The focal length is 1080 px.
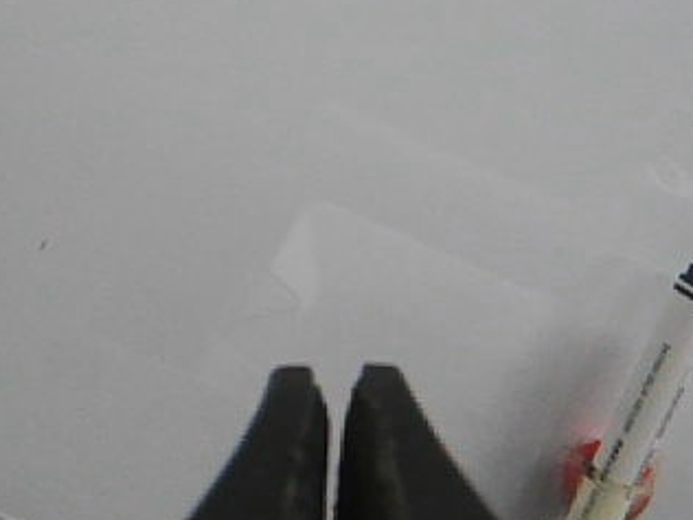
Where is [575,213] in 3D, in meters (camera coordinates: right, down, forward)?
(0.069, -0.014, 0.329)

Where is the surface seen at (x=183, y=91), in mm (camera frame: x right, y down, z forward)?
(-47, -48, 305)

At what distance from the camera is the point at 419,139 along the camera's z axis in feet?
1.04

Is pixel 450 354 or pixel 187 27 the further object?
pixel 450 354

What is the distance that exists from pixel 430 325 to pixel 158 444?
3.56 inches

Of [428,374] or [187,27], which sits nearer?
[187,27]

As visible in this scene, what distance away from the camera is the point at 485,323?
1.109 ft

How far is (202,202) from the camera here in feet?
1.04

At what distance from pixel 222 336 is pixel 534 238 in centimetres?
9.9

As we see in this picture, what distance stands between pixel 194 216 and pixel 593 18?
0.426ft

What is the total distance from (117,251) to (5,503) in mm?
87

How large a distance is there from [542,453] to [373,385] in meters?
0.26

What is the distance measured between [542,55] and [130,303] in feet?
0.47

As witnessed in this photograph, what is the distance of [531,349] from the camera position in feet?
1.12

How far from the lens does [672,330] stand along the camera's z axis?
12.67 inches

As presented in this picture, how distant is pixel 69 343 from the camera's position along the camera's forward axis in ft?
1.07

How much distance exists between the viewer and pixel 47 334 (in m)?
0.33

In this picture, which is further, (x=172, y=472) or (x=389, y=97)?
(x=172, y=472)

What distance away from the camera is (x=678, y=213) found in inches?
13.06

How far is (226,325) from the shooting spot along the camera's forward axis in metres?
0.33

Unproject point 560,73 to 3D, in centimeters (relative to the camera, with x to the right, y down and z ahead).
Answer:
(6.3, -5.5, 31.4)
